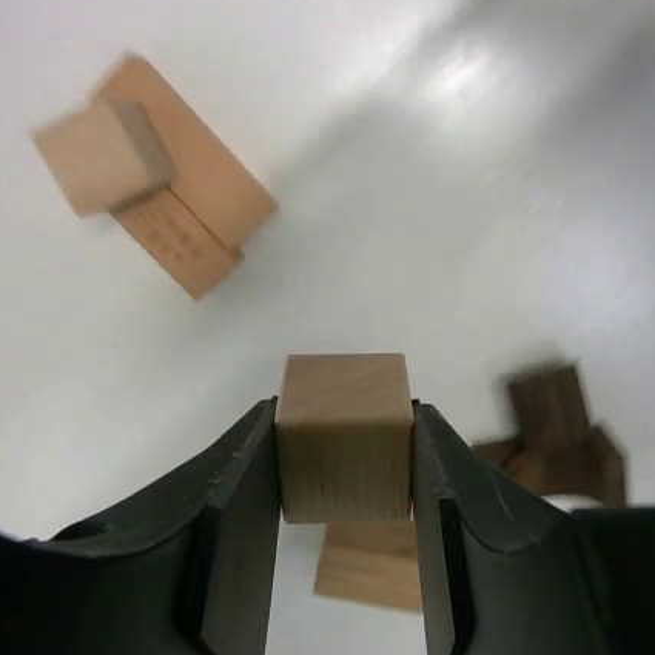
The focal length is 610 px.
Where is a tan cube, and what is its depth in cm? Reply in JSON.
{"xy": [345, 406], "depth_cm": 12.9}
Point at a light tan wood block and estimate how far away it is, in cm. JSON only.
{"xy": [366, 566], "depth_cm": 26.4}
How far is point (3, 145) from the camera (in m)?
0.238
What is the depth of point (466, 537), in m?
0.066
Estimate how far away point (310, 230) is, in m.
0.247
